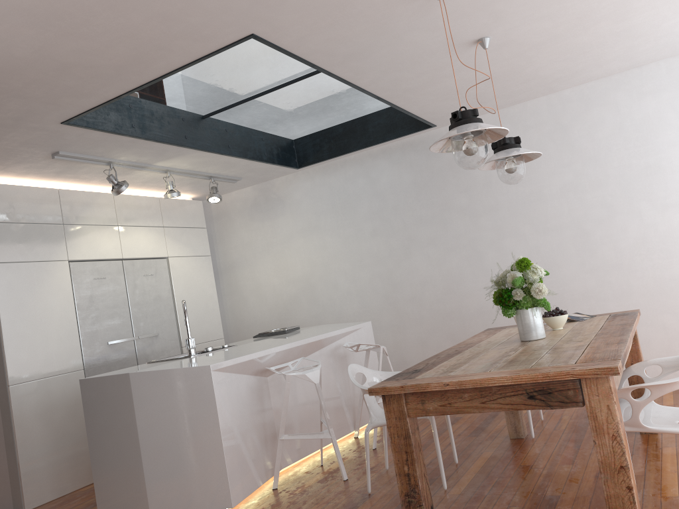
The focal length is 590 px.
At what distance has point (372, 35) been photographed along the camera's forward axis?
322 centimetres

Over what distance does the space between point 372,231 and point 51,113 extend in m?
3.12

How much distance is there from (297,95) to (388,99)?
856 millimetres

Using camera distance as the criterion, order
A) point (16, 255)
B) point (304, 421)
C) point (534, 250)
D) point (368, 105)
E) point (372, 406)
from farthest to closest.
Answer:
point (368, 105), point (534, 250), point (16, 255), point (304, 421), point (372, 406)

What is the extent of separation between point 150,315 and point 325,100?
259 cm

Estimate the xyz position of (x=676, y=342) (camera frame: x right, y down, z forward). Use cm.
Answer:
(260, 68, 455)

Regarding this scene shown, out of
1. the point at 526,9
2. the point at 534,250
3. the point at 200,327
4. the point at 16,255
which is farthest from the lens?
the point at 200,327

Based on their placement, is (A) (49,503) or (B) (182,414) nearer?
(B) (182,414)

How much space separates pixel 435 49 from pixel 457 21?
344 mm

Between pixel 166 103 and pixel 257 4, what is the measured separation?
202cm

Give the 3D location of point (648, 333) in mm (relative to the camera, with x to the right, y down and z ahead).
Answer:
(2440, 620, 4638)

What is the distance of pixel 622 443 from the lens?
2025 mm

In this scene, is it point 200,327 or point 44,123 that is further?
point 200,327

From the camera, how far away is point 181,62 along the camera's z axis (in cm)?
314

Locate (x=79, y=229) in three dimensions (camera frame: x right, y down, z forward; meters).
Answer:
(-2.24, -0.21, 5.06)

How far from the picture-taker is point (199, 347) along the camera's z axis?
6051 millimetres

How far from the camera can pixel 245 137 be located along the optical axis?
5.33m

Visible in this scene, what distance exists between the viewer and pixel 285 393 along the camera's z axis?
3715 millimetres

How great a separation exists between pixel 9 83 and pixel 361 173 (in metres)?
3.39

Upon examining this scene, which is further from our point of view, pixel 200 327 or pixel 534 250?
pixel 200 327

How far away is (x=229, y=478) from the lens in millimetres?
3364

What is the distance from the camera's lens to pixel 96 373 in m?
4.96

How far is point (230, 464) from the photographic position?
11.2 feet
